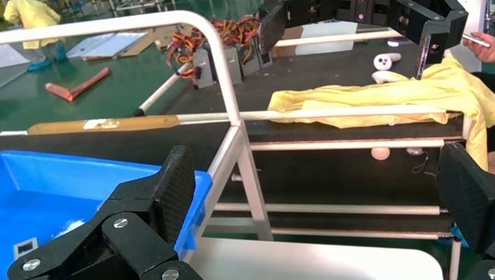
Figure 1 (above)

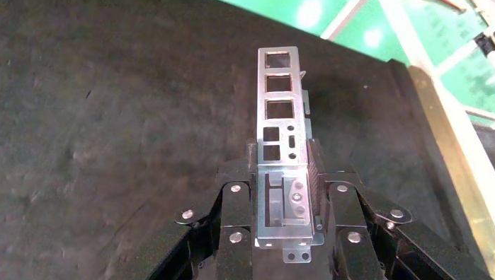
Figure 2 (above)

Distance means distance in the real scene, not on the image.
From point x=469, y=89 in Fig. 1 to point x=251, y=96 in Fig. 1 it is 74 centimetres.
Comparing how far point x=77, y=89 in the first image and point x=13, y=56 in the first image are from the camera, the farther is point x=13, y=56 in the first image.
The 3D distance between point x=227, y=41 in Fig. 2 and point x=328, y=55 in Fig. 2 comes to 11 centimetres.
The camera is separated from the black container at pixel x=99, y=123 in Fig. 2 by 18 centimetres.
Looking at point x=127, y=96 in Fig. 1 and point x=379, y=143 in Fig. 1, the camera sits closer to point x=379, y=143 in Fig. 1.
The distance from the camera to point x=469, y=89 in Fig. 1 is 100 centimetres.
